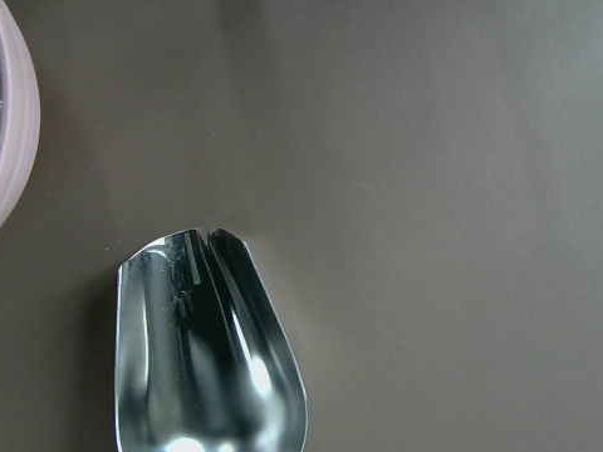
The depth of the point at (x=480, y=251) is 0.331 metres.
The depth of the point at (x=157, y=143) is 0.334 metres.
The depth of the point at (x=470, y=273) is 0.332 metres.
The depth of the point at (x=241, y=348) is 0.311 metres.
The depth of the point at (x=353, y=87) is 0.330 metres.
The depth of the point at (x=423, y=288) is 0.333 metres.
